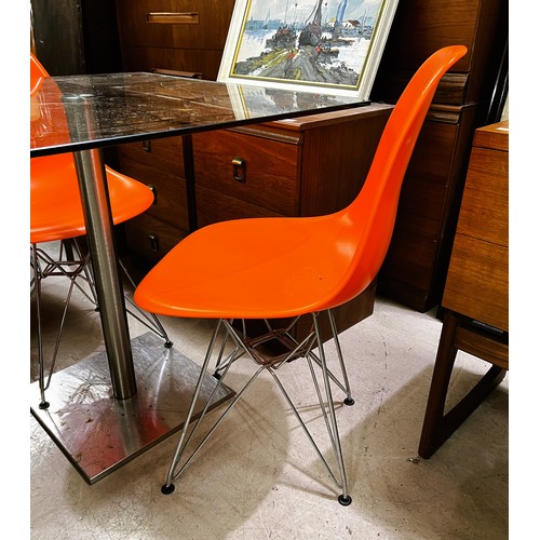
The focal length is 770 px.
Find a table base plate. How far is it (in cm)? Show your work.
Pixel: (121, 419)
Edge pixels: (48, 432), (210, 376)
Span in pixels = sqrt((210 - 48)^2 + (432 - 376)^2) = 171 px
Physical span: about 39.5 cm
Distance from the camera = focal length * physical span / span in pixels = 770 * 39.5 / 171 = 177.9 cm
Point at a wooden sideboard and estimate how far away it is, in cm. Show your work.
Pixel: (474, 286)
Edge pixels: (429, 455), (500, 124)
Span in pixels = sqrt((500 - 429)^2 + (455 - 124)^2) = 339 px
Physical span: about 63.4 cm
Distance from the camera = focal length * physical span / span in pixels = 770 * 63.4 / 339 = 144.0 cm
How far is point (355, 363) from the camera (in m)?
1.99
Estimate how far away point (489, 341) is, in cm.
148.4
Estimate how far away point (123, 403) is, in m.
1.79
